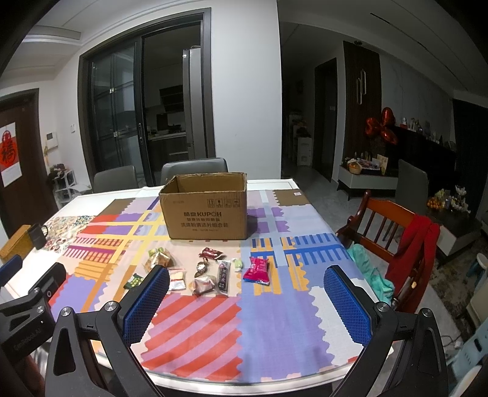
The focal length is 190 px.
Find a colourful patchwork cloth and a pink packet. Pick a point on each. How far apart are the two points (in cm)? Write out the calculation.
Colourful patchwork cloth: at (283, 330), depth ≈ 28.8 cm
Pink packet: at (256, 273), depth ≈ 39.4 cm
Offset in the image plane ≈ 9.2 cm
Depth offset = 39.4 - 28.8 = 10.6 cm
Distance = sqrt(offset in the image plane^2 + depth offset^2) = sqrt(9.2^2 + 10.6^2) = 14.0 cm
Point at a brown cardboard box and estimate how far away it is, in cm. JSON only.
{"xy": [202, 205], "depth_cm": 47.3}
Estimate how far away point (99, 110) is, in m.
1.370
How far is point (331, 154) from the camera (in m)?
2.817
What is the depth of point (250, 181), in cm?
94.4
